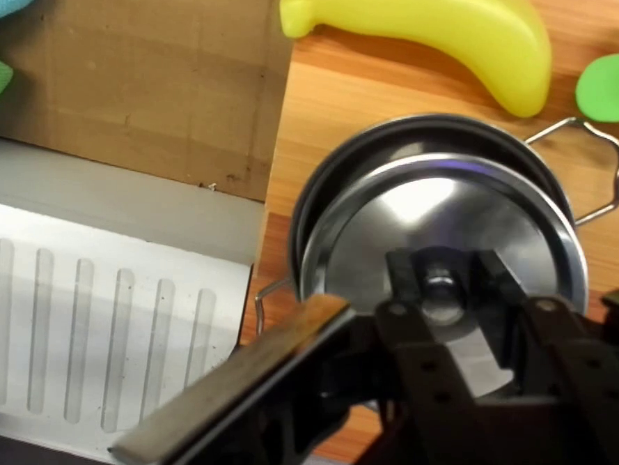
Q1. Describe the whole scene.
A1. A dark gripper reaches over a metal pot whose shiny lid sits off-centre on a wooden surface. A yellow toy banana lies above the pot, with a bright green object near the right edge. On the left are a brown cardboard-like panel and a white ridged surface.

Q2. What is the distance between the camera and the point at 440,281, in cm? Use a full sentence.
A2. The point at 440,281 sits 15.7 centimetres from the camera.

Q3. Guess how far the yellow banana at pixel 445,14 is from the lens. (Unit: cm) Use a full sentence.
A3. Along the camera's viewing axis, the yellow banana at pixel 445,14 is 17.3 centimetres out.

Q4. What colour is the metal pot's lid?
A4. Silver

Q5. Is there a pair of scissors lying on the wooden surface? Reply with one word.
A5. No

Q6. What's the camera's distance to the shiny round lid at pixel 375,220, in cm? Use a full sentence.
A6. The z-distance from the camera to the shiny round lid at pixel 375,220 is 16.8 centimetres.

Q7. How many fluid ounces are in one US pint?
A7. There are 16 US fluid ounces in one US pint.

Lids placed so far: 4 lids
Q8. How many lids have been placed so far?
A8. 4 lids

